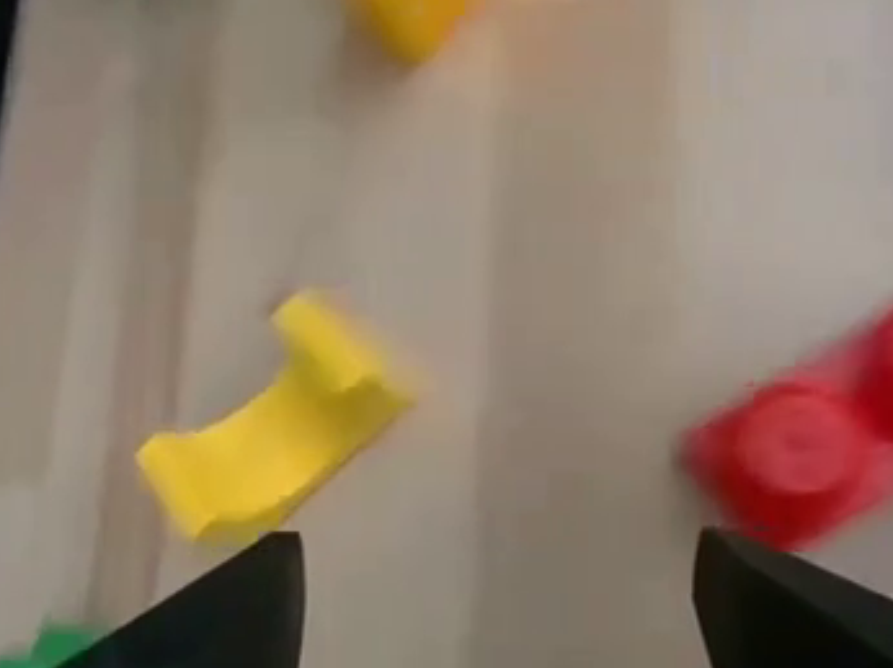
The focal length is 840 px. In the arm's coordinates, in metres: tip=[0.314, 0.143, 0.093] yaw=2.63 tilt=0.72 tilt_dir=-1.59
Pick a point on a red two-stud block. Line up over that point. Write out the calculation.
Red two-stud block: at (868, 408)
Spot straight below the gripper: (625, 616)
Error right in the image ~ 0.052 m
Error up in the image ~ 0.035 m
Image right, in the arm's axes = (cos(yaw), sin(yaw)) = (cos(2.63), sin(2.63)) = (-0.872, 0.490)
Image up, in the arm's axes = (-sin(yaw), cos(yaw)) = (-0.490, -0.872)
Move = error right * image right + error up * image up = 0.052 * (-0.872, 0.490) + 0.035 * (-0.490, -0.872) = (-0.062, -0.005) m
Target = tip + move = (0.314, 0.143) + (-0.062, -0.005) = (0.252, 0.138) m
Distance to move = sqrt((-0.062)**2 + (-0.005)**2) = 0.062 m
Lined up to begin with (within 0.02 m)? 0.062 >= 0.02, so no
